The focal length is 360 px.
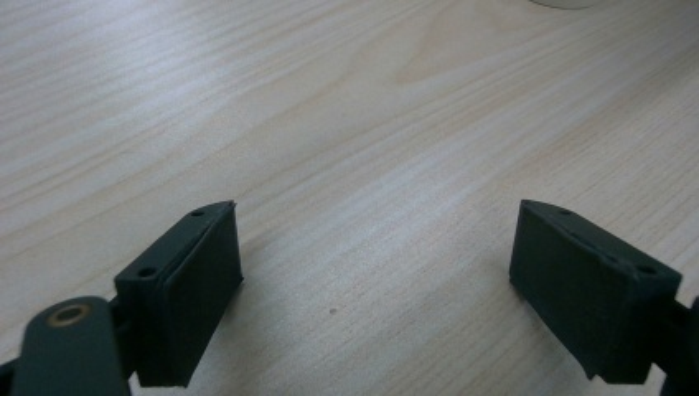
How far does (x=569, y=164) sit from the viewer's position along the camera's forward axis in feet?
0.415

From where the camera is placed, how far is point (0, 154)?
0.125 meters

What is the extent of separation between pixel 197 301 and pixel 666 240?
13.8 cm

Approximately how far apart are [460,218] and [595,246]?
0.050 m

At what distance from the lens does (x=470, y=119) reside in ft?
0.444

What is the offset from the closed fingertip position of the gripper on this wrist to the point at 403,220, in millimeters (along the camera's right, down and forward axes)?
(8, 0, 2)

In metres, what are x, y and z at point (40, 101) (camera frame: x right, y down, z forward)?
(-0.119, -0.037, 0.136)

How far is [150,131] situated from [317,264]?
3.18 inches

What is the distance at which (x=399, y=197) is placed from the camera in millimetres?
119

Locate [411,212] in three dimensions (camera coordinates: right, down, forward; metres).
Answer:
(0.020, 0.004, 0.117)

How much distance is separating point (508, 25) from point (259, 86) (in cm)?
11.5

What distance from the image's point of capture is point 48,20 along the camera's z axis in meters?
0.159

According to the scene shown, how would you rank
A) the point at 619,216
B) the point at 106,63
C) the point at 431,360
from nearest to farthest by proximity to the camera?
1. the point at 431,360
2. the point at 619,216
3. the point at 106,63

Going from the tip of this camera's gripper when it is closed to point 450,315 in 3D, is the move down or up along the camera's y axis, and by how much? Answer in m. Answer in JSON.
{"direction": "down", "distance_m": 0.026}

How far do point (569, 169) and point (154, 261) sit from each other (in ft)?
0.427

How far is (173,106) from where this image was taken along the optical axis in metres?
0.136

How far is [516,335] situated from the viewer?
99 mm

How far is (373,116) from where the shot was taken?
136 millimetres

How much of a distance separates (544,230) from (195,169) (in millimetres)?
107

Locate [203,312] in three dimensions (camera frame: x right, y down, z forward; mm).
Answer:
(-30, 24, 74)

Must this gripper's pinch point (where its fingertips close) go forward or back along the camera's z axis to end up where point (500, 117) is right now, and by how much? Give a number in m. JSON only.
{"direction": "forward", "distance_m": 0.023}

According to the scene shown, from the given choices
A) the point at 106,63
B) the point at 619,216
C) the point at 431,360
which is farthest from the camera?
the point at 106,63

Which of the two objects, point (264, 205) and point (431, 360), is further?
point (264, 205)

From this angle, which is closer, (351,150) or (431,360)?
(431,360)

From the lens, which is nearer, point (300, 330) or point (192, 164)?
point (300, 330)

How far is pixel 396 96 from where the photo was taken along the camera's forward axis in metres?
0.141

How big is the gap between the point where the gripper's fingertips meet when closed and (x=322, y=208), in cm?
1.9
